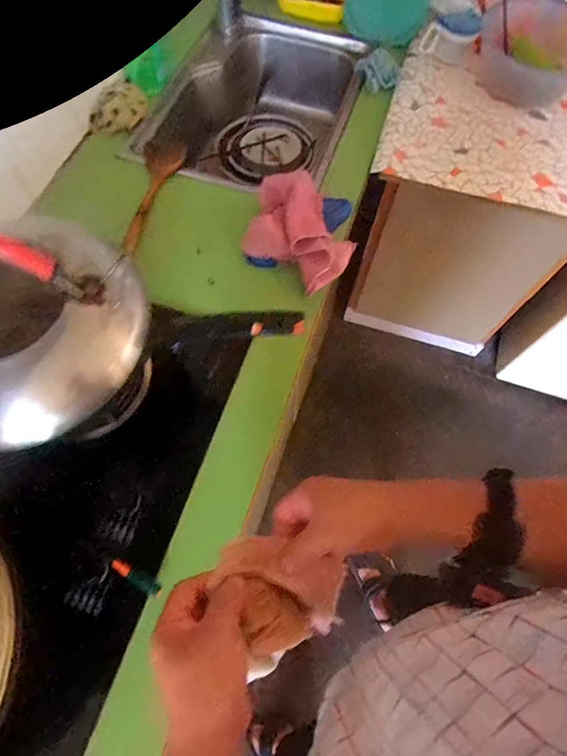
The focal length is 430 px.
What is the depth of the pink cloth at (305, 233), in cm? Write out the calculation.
Edges: (258, 192), (355, 249)
True size: about 19.9 cm
Size in pixels = sqrt((355 - 258)^2 + (249 - 192)^2) = 113 px
Depth = focal length * true size / size in pixels = 430 * 19.9 / 113 = 75.7 cm
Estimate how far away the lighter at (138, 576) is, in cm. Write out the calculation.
Edges: (112, 561), (158, 592)
True size: about 7.5 cm
Size in pixels = sqrt((158 - 112)^2 + (592 - 561)^2) = 55 px
Depth = focal length * true size / size in pixels = 430 * 7.5 / 55 = 58.6 cm
